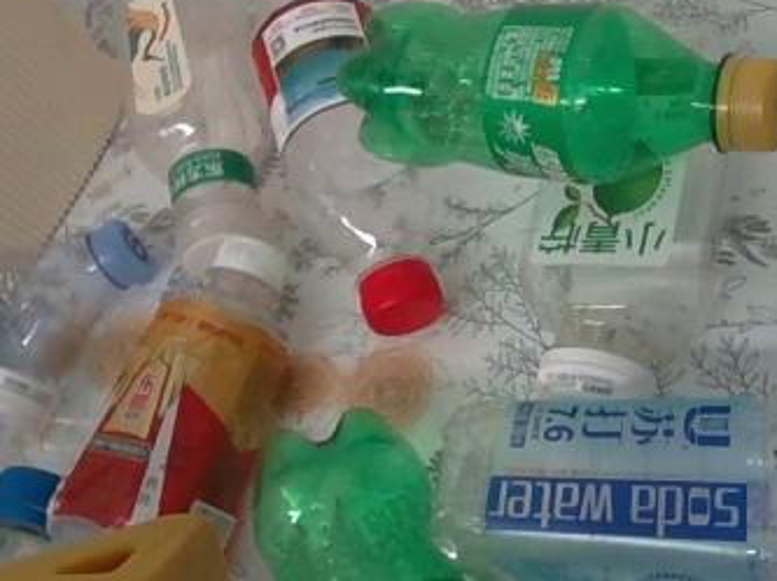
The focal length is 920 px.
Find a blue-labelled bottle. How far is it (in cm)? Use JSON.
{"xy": [705, 500], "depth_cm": 25.3}
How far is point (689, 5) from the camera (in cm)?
42.6
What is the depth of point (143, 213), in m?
0.483
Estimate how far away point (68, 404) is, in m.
0.433
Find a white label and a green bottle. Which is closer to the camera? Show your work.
White label: at (157, 45), depth ≈ 44.5 cm
Green bottle: at (551, 92), depth ≈ 29.5 cm
Compare the depths: 29.5 < 44.5
Closer to the camera: green bottle
